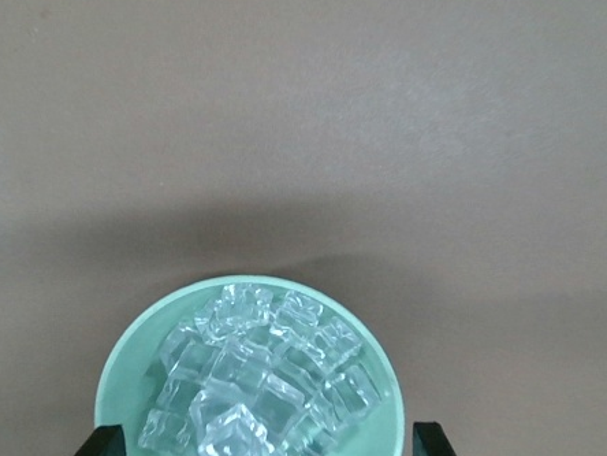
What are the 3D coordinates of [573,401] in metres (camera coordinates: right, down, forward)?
(0.141, 0.091, 0.272)

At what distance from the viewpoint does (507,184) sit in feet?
0.863

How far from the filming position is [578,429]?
0.273 metres

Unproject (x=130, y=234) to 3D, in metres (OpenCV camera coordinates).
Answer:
(-0.088, 0.004, 0.270)

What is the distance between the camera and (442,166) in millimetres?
263

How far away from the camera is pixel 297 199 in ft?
0.874

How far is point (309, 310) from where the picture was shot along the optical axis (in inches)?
9.28

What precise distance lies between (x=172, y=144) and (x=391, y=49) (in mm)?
117

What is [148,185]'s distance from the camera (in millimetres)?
268

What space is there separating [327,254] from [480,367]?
9.9 cm

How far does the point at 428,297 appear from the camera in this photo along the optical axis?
269mm

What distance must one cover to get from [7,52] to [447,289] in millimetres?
250

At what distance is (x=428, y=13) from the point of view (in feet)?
0.841

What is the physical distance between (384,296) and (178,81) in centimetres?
14.9

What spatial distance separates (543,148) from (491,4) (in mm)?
74

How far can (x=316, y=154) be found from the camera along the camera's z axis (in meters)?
0.264

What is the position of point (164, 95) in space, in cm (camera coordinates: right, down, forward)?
(-6.9, -6.5, 26.3)

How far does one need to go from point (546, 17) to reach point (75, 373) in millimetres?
298
